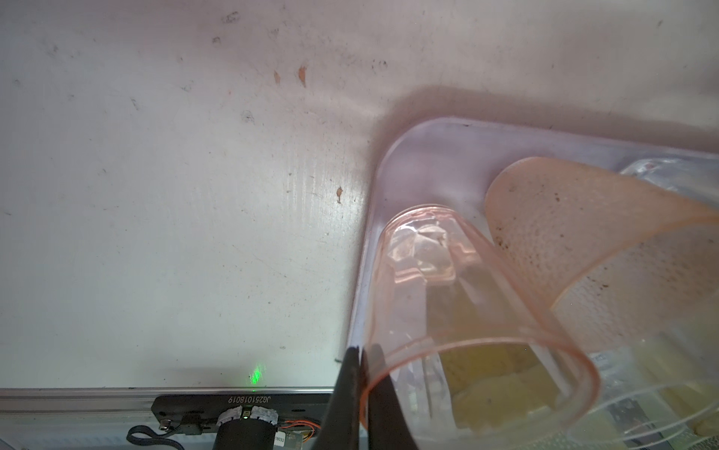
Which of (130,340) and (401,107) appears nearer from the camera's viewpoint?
(401,107)

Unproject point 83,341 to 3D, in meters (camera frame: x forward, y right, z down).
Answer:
(0.218, -0.240, 0.097)

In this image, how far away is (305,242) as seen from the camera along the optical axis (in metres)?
0.18

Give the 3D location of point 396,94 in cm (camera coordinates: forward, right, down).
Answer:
(12.9, 1.8, -6.1)

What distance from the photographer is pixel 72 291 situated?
18.6 centimetres

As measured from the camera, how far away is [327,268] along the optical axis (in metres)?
0.19

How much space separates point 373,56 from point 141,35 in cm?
10.2

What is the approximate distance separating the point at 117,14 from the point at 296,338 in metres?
0.23

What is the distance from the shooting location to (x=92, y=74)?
0.12m

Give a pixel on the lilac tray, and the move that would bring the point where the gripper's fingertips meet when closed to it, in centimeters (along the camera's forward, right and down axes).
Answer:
[378,183], offset (5.6, 1.1, -7.2)

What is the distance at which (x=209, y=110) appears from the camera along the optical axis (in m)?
0.13

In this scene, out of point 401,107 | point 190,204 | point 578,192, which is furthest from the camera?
point 190,204

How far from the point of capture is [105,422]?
11.32 inches

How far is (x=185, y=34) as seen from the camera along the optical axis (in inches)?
4.35

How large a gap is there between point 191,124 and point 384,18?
10.7 cm

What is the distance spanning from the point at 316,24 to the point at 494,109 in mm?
98

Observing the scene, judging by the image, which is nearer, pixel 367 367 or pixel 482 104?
pixel 367 367

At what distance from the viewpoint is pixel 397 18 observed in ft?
0.37
